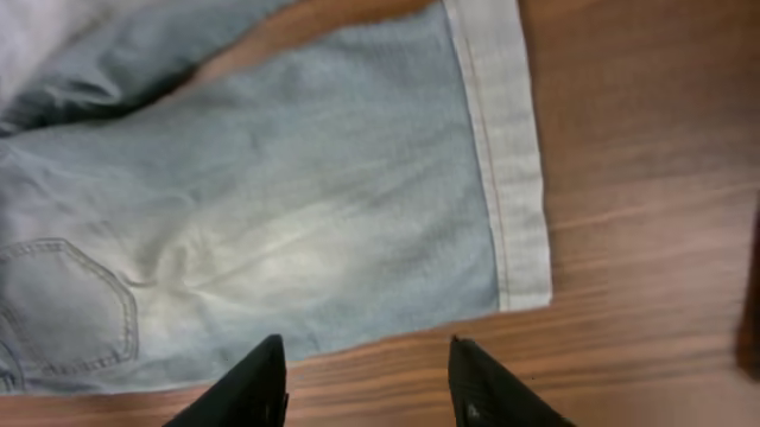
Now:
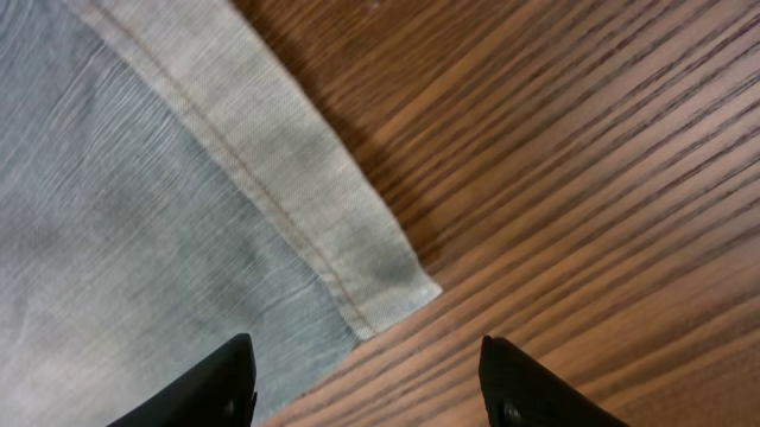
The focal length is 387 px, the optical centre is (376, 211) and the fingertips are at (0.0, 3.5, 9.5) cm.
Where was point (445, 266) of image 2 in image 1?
[560, 290]
